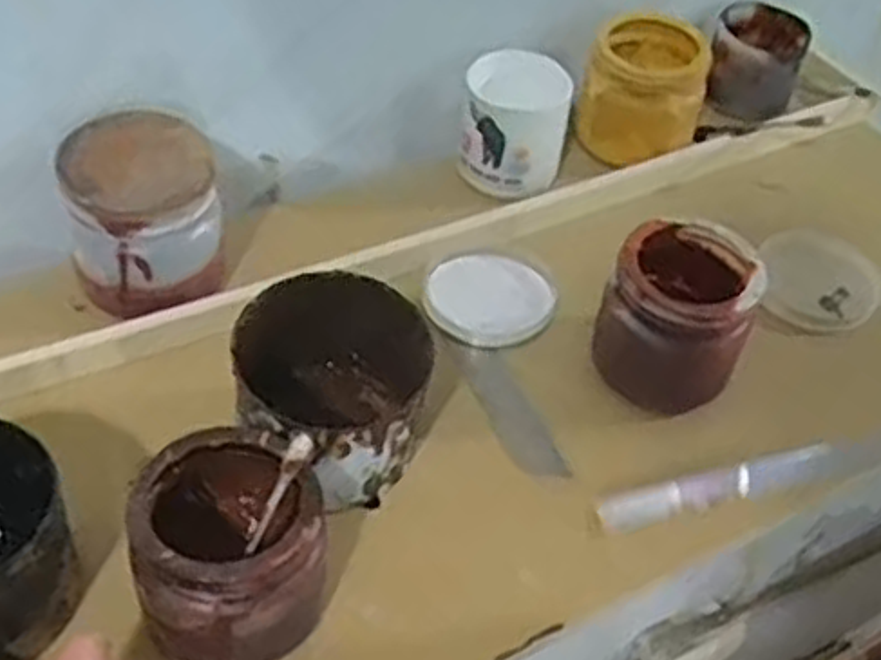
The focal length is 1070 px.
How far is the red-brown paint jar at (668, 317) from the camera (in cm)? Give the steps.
Edge pixels: (710, 222), (638, 408)
True span ≈ 7.6 cm
Span in the image = √((710 − 638)² + (408 − 222)²) = 199 px
Depth = focal length × true span / span in the image = 1070 × 7.6 / 199 = 40.9 cm
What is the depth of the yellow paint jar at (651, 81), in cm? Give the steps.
Edge pixels: (639, 13), (639, 163)
True span ≈ 7.1 cm
Span in the image = 163 − 13 = 150 px
Depth = focal length × true span / span in the image = 1070 × 7.1 / 150 = 50.6 cm
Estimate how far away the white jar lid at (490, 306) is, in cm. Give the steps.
Edge pixels: (422, 299), (557, 299)
True span ≈ 5.6 cm
Span in the image = 557 − 422 = 135 px
Depth = focal length × true span / span in the image = 1070 × 5.6 / 135 = 44.4 cm
